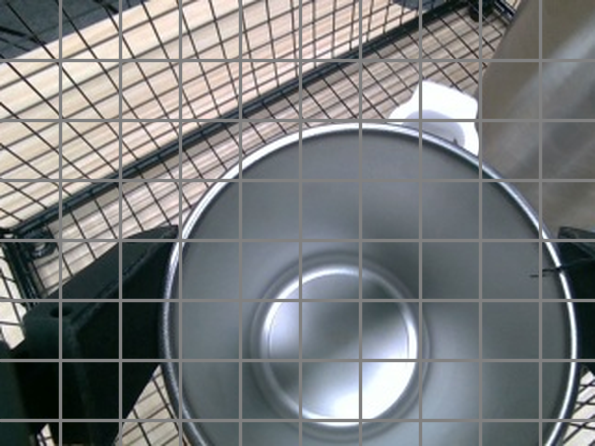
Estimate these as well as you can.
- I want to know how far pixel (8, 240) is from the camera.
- 21 cm.
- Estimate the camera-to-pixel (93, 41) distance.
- 26 cm.
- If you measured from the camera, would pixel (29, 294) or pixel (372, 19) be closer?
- Pixel (29, 294).
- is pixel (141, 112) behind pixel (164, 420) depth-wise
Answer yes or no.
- Yes.
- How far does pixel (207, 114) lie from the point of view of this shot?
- 23 cm.
